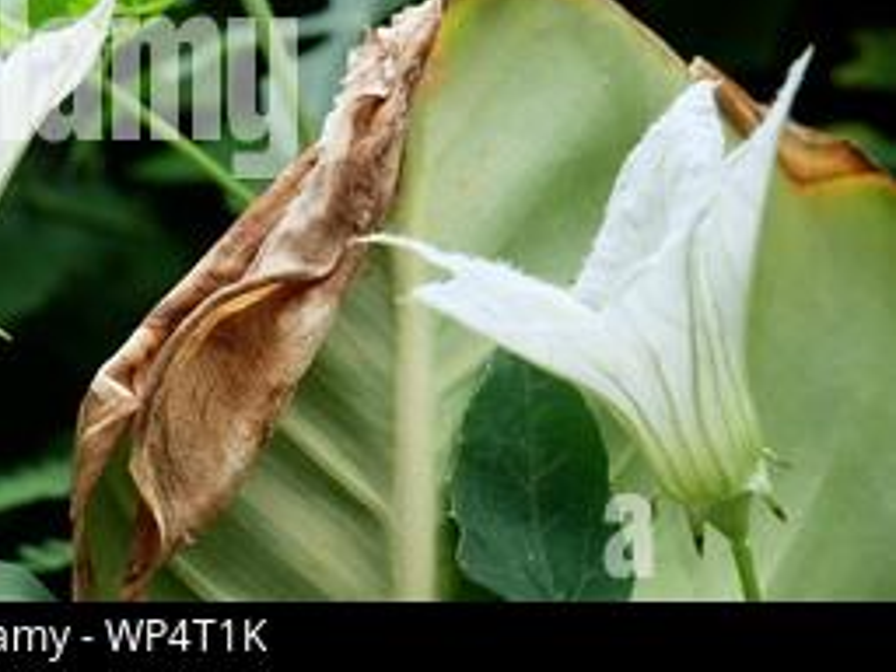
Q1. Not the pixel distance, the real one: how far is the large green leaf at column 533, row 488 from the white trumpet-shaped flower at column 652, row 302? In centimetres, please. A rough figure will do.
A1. 3 cm.

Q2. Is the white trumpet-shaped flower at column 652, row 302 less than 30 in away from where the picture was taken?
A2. Yes.

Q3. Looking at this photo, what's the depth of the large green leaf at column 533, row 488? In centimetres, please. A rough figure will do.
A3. 37 cm.

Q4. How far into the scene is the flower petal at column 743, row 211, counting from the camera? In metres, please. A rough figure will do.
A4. 0.35 m.

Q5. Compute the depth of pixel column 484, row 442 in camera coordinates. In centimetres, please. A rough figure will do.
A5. 37 cm.

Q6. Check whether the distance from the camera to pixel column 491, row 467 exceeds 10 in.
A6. Yes.

